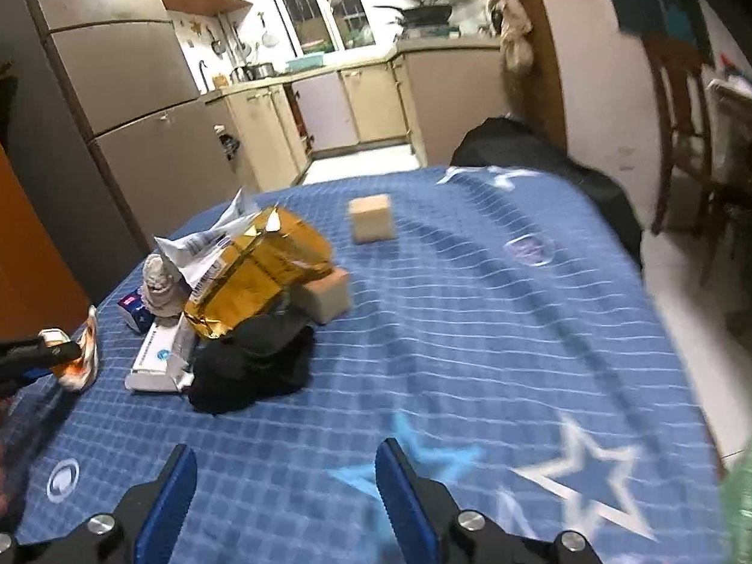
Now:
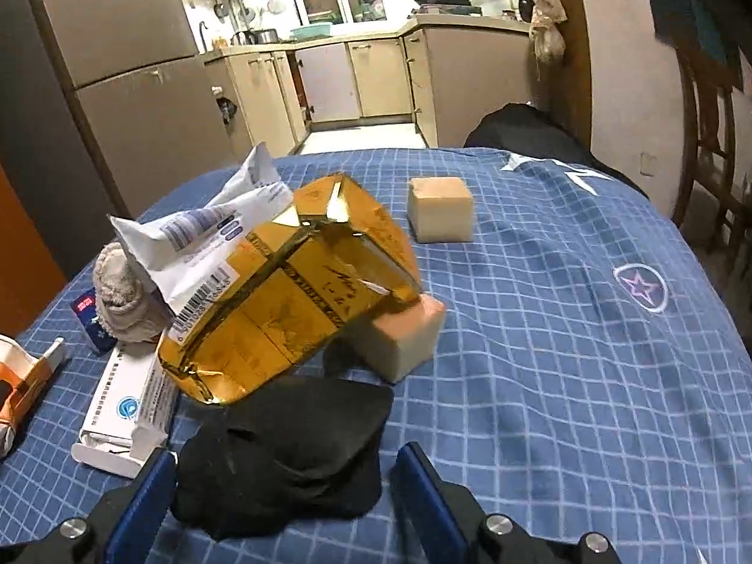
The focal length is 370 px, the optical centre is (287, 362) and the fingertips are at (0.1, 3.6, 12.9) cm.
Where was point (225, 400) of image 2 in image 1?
[220, 334]
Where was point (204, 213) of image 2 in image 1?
[208, 234]
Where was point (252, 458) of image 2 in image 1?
[232, 352]
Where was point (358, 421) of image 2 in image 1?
[288, 326]
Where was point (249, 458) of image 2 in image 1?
[231, 353]
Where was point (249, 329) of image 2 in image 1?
[233, 294]
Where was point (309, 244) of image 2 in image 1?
[261, 243]
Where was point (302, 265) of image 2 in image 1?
[259, 255]
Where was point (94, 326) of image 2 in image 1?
[138, 312]
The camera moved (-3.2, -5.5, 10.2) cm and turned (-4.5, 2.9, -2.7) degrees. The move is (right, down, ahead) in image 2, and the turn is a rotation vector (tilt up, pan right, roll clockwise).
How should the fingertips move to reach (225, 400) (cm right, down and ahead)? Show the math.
Same point in image 1: (220, 334)
Lens distortion: small
With the camera's turn undone = (220, 334) rotated by (4.5, -2.9, 2.7) degrees = (202, 300)
Parallax in y = 300 − 400 = -100 px
Pixels from centre = 300 − 362 = -62 px
Depth = (focal length × move down − pixels from centre × move ahead) / parallax = (370 × (-5.5) − (-62) × 10.2) / (-100) = (-2035 − (-632.4)) / (-100) = -1402.6 / (-100) = 14.0 cm
Right of the camera = (x − centre x) × depth / focal length = (225 − 287) × 14.0 / 370 = -2.3 cm
Down from the camera = (y − centre y) × depth / focal length = (400 − 362) × 14.0 / 370 = 1.4 cm
Offset = (right, down, depth) − fingertips = (-2.3, 1.4, 14.0) − (0.1, 3.6, 12.9) = (-2.4, -2.2, 1.1) cm
If I closed now, would that point be between the fingertips? no
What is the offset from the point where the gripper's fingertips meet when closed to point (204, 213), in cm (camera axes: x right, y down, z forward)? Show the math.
Same point in image 1: (208, 234)
Lens distortion: too large to triangulate
Depth ≈ 16.4 cm
Right of the camera ≈ -4.0 cm
Down from the camera ≈ -7.1 cm
Offset = (right, down, depth) − fingertips = (-4.0, -7.1, 16.4) − (0.1, 3.6, 12.9) = (-4.1, -10.7, 3.5) cm
If I closed now, would that point be between the fingertips? no
